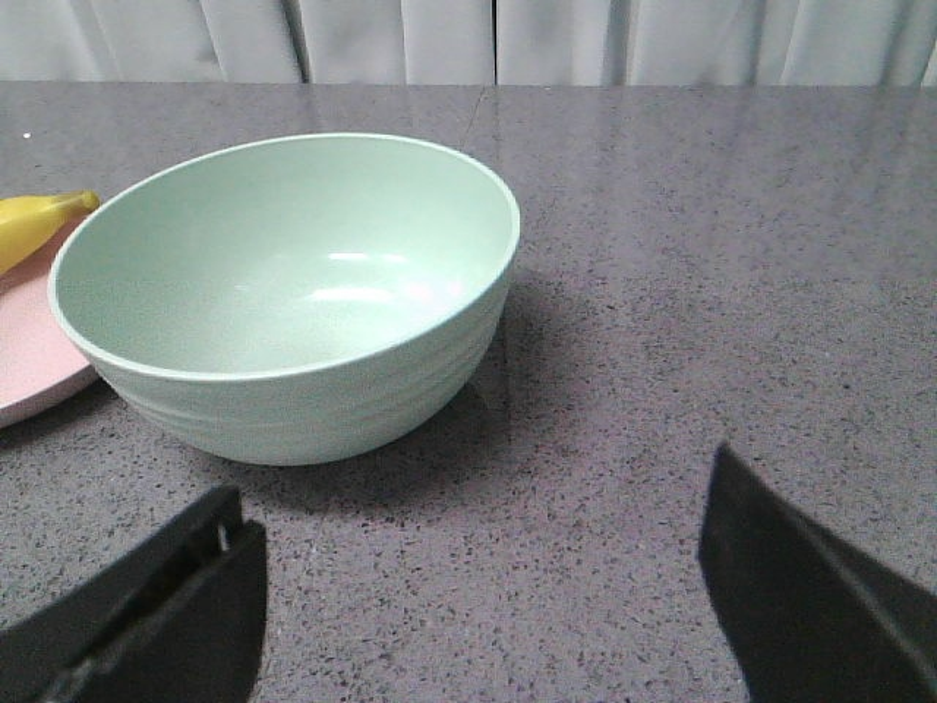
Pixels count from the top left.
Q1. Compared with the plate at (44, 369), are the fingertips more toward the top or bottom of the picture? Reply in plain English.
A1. The fingertips are closer to the bottom edge than the plate at (44, 369).

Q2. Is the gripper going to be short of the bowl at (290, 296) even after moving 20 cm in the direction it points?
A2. yes

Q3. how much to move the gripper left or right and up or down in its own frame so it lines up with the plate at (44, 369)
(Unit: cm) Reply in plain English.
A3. Move the gripper 23.1 cm left and 8.5 cm down.

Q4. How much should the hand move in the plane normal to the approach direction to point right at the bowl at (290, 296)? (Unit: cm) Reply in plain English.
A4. The alignment correction needed for the bowl at (290, 296) in the gripper frame is 10.2 cm left and 5.1 cm down.

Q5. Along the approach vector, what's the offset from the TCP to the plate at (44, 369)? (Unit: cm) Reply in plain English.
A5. 26.1 cm in the pointing direction.

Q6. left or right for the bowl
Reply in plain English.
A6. Left, that's it.

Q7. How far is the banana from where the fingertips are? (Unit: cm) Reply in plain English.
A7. About 44.2 cm straight-line.

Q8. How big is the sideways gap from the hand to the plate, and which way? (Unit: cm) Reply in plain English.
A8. About 23.1 cm left, I think.

